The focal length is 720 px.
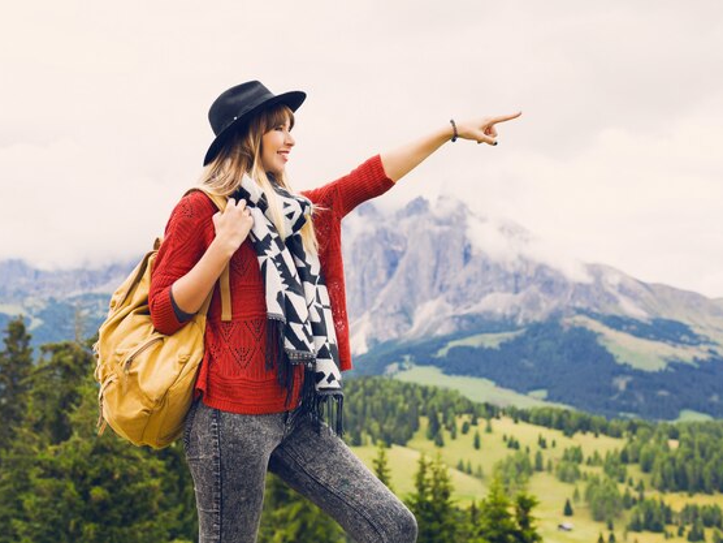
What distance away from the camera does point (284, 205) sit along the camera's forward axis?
4332 mm

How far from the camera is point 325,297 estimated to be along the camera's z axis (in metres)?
4.64

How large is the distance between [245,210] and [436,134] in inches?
62.1

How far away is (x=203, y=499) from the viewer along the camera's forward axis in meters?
4.16

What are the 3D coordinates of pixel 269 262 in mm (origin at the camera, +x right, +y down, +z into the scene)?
(-531, -53, 4174)

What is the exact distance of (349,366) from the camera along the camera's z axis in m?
4.79

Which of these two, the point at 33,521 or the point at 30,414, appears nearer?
the point at 33,521

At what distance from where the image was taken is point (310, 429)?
4364 millimetres

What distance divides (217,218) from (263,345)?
2.53 feet

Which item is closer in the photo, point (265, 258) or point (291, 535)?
point (265, 258)

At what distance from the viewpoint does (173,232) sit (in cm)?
418

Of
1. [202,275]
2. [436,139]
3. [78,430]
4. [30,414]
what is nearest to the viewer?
[202,275]

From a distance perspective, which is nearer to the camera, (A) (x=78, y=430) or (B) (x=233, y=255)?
(B) (x=233, y=255)

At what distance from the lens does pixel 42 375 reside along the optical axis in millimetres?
32501

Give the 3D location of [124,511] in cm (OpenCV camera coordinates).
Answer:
(-785, 792, 2396)

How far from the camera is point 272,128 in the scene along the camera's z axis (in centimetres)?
451

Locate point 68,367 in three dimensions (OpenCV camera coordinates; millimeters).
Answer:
(-12316, 4041, 30470)

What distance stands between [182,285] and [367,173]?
1.59 meters

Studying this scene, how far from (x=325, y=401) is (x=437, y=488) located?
34959 mm

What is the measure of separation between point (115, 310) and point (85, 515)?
73.3ft

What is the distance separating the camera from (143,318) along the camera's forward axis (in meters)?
4.19

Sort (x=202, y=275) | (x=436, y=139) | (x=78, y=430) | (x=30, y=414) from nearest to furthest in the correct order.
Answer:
(x=202, y=275) → (x=436, y=139) → (x=78, y=430) → (x=30, y=414)

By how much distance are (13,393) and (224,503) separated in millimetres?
50205
